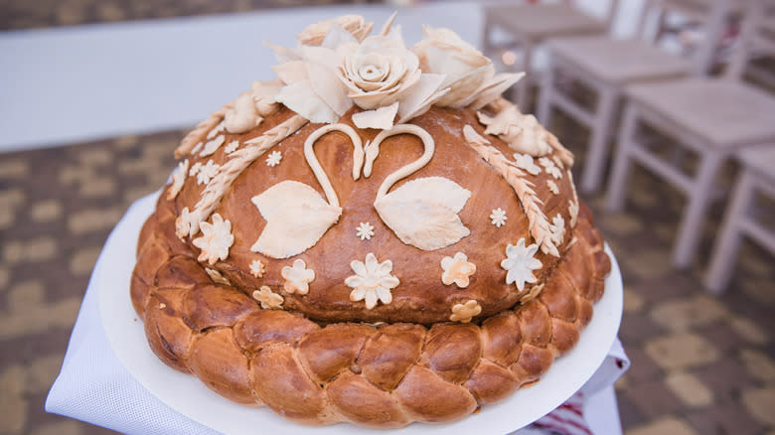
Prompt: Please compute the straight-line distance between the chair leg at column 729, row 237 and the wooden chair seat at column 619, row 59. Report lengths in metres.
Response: 0.69 m.

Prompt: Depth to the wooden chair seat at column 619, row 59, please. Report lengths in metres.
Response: 2.64 m.

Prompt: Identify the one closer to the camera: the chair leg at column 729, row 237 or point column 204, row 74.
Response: The chair leg at column 729, row 237.

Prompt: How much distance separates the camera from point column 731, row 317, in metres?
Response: 2.25 m.

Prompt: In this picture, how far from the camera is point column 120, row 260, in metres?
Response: 1.40 m.

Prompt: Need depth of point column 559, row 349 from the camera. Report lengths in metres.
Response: 1.22 m.

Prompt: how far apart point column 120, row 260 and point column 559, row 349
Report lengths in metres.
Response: 0.70 m.

